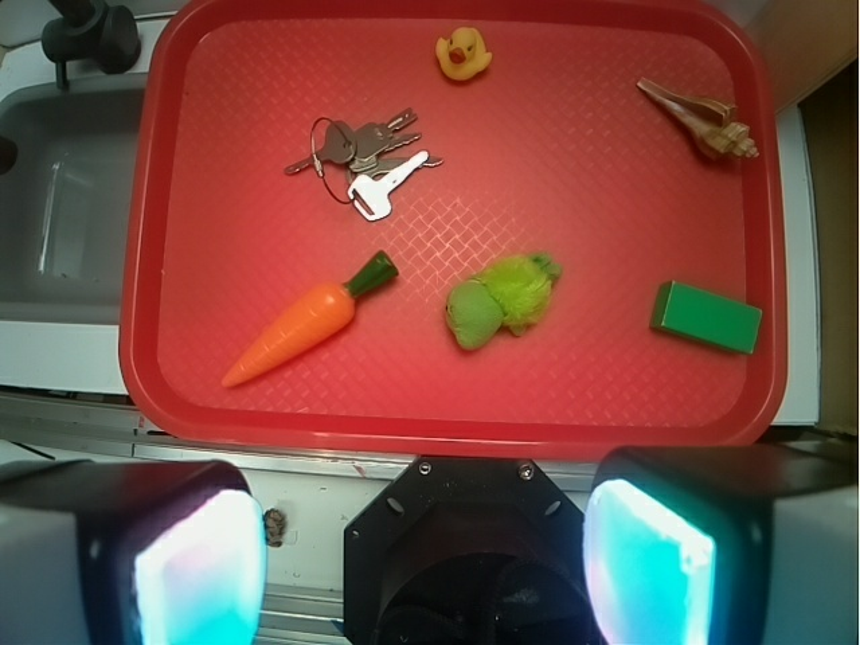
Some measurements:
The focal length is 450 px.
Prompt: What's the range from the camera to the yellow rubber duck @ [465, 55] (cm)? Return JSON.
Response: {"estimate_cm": 27}

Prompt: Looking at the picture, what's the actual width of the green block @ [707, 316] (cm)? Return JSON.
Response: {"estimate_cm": 3}

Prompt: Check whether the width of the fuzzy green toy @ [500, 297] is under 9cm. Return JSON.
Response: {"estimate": true}

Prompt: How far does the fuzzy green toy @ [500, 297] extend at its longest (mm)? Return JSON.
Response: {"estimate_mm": 76}

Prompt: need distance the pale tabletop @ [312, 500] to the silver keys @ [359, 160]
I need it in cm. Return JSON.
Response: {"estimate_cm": 21}

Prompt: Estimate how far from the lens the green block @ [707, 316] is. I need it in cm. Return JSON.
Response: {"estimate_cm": 26}

